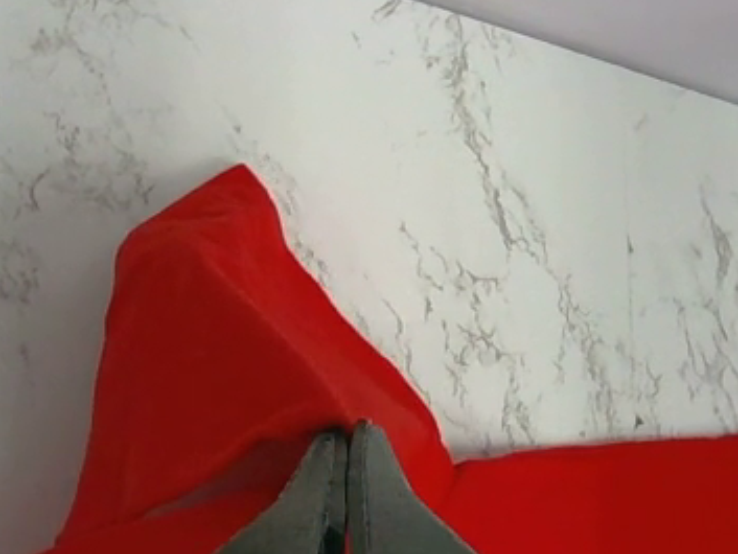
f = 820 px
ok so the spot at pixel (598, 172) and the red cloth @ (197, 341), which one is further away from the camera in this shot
The spot at pixel (598, 172).
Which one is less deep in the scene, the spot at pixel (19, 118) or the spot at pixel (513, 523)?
The spot at pixel (19, 118).
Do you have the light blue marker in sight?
No.
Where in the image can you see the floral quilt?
Not in the image.
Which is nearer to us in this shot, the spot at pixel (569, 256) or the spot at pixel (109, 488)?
The spot at pixel (109, 488).
